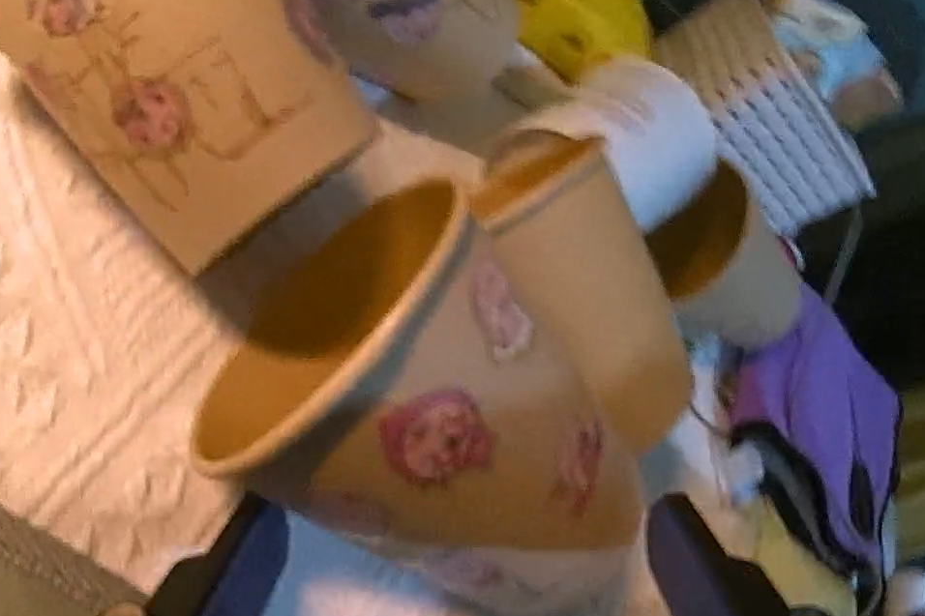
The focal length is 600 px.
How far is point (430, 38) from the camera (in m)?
0.158
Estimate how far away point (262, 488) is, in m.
0.095
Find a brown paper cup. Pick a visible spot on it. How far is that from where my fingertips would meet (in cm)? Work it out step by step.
Where the fingertips would meet: at (460, 506), depth ~ 13.1 cm
Brown paper cup: at (393, 399), depth ~ 8.5 cm
Ahead = object depth - fingertip depth = 8.5 - 13.1 = -4.6 cm
Right of the fingertips ~ -1.0 cm
Down from the fingertips ~ -2.8 cm
Distance = sqrt(ahead**2 + right**2 + down**2) = sqrt((-4.6)**2 + (-1.0)**2 + (-2.8)**2) = 5.5 cm
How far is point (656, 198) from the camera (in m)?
0.197
